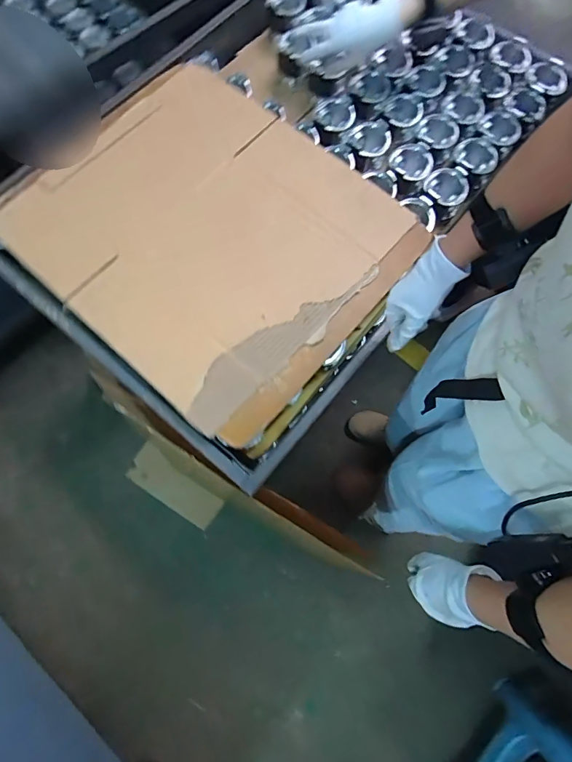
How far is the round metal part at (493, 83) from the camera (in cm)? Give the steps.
Edges: (474, 69), (508, 94)
Actual span ≈ 8.9 cm
Apparent span = √((508 − 474)² + (94 − 69)²) = 42 px
Focal length ≈ 410 px
Depth = focal length × actual span ÷ apparent span = 410 × 8.9 ÷ 42 = 86.9 cm
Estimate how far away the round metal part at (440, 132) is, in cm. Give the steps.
Edges: (417, 132), (459, 132)
Actual span ≈ 8.7 cm
Apparent span = 459 − 417 = 42 px
Depth = focal length × actual span ÷ apparent span = 410 × 8.7 ÷ 42 = 84.9 cm
